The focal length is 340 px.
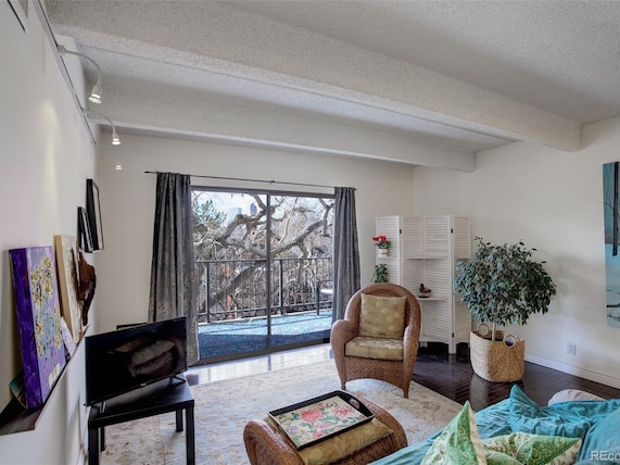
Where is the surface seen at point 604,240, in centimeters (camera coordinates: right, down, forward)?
(289, 8, 332)

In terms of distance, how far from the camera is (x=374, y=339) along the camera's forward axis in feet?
10.9

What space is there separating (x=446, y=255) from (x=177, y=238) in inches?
129

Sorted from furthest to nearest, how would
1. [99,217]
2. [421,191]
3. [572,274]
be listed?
[421,191] > [572,274] > [99,217]

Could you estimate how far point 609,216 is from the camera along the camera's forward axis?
10.7ft

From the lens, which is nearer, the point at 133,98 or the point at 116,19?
the point at 116,19

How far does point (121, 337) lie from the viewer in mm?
2162

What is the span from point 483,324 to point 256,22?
11.9 ft

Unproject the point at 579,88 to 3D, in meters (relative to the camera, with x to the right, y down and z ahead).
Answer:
(2.14, -1.14, 2.69)

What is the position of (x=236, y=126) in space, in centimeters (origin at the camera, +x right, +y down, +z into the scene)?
(-67, -96, 312)

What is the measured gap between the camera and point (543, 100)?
294cm

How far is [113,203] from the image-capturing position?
3.69 meters

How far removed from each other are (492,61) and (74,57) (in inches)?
104

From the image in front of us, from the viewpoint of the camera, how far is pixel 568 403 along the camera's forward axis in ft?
5.42

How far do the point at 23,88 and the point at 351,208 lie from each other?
3993 mm

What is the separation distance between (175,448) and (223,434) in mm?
334

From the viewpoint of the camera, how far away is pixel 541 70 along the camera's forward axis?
94.1 inches

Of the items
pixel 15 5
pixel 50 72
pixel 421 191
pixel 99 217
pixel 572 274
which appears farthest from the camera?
pixel 421 191

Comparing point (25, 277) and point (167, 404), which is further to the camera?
point (167, 404)

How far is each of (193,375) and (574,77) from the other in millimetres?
4339

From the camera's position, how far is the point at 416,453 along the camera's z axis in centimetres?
135

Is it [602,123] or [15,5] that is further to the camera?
[602,123]

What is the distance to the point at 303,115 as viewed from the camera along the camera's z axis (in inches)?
131
